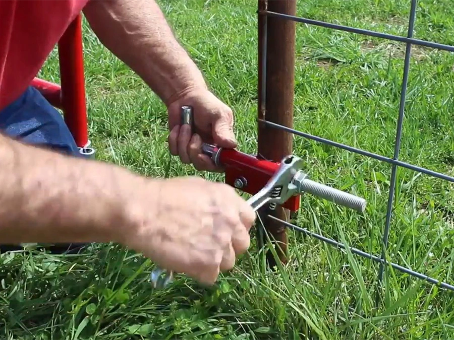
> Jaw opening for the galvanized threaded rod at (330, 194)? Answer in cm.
1.7 centimetres
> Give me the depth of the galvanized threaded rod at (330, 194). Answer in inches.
48.6 inches
